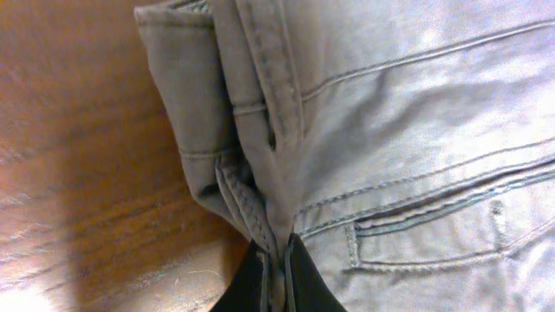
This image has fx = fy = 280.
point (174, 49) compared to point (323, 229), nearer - Point (174, 49).
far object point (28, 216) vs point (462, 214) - Point (462, 214).
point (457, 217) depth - 15.7 centimeters.
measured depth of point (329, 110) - 12.5 centimeters.
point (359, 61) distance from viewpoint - 13.0 centimeters.
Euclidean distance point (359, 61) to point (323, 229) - 7.9 centimeters.
